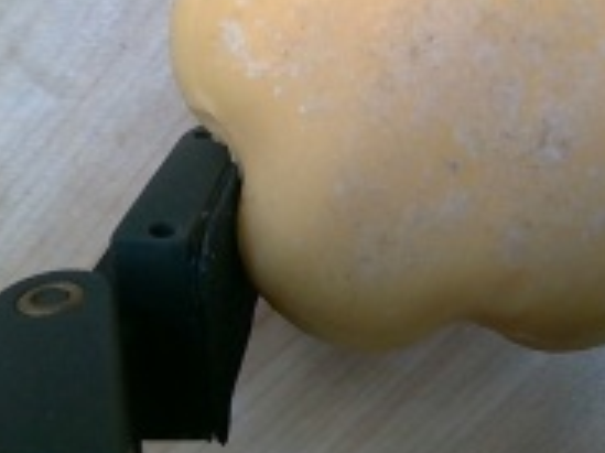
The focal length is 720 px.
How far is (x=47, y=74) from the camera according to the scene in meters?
0.115

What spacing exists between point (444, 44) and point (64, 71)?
0.068 metres

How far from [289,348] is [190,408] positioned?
45 millimetres

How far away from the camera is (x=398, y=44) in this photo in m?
0.071

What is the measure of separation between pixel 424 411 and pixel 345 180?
6.2 cm

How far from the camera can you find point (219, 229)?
0.079m

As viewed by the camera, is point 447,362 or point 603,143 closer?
point 603,143

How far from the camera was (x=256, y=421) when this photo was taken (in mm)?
127

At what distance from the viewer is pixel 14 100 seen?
0.383 feet

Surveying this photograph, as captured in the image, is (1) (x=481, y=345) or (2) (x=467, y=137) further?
(1) (x=481, y=345)

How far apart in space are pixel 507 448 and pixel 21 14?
10.6 cm

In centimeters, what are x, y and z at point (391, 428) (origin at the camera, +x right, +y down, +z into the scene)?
(1.5, 3.4, 12.4)

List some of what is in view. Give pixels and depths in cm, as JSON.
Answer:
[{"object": "flower-shaped yellow soap", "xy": [474, 61], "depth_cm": 7.0}]

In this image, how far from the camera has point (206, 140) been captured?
0.099 metres

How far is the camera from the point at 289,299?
0.265ft

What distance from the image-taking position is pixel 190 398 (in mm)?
78

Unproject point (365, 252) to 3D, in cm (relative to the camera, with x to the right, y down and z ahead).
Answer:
(0.7, 0.3, 7.6)
